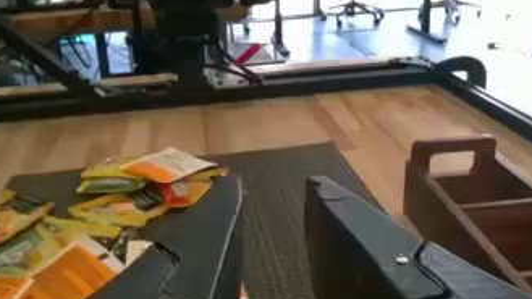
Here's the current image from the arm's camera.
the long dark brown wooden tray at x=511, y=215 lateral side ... right
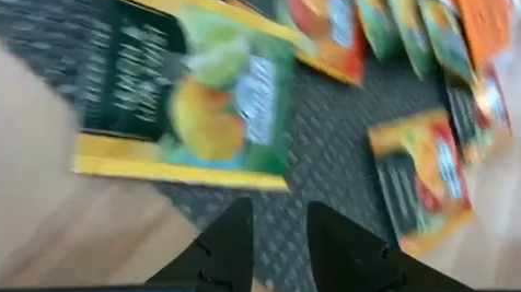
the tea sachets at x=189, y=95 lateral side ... left
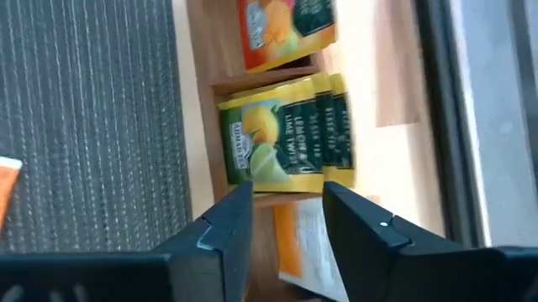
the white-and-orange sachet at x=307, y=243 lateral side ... right
